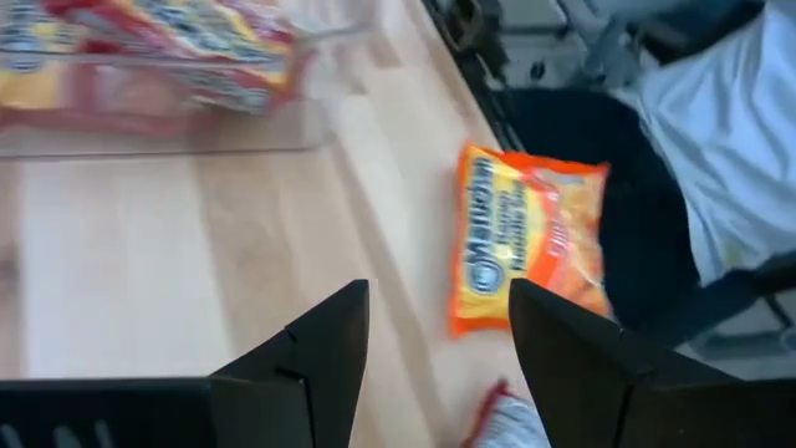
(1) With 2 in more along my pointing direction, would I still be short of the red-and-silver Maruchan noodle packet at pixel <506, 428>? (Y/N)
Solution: Y.
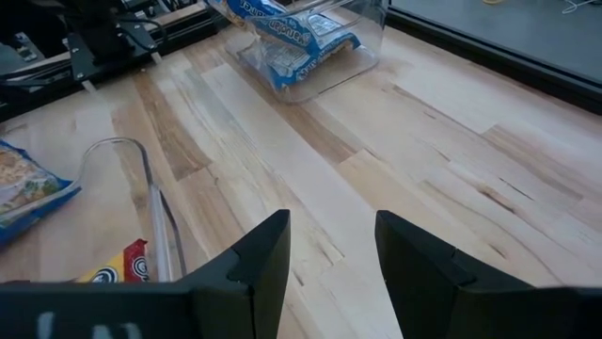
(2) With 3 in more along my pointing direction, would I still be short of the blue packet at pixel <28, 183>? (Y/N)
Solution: Y.
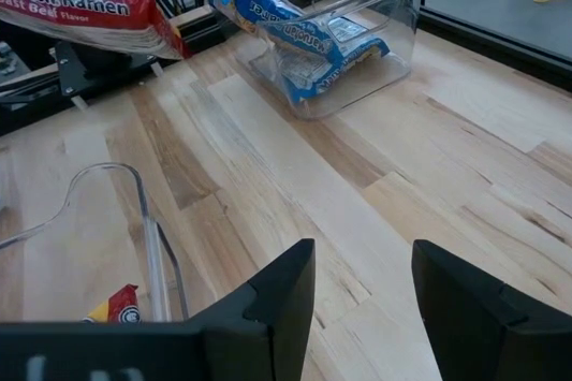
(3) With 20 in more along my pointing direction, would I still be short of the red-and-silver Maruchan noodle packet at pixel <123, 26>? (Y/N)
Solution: N.
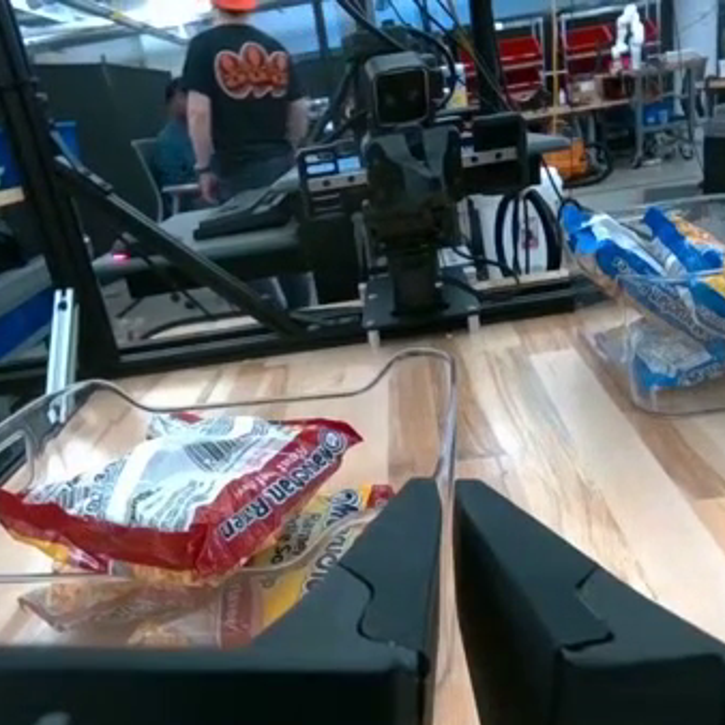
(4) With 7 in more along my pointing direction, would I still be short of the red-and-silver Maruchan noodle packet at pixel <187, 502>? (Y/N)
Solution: N.
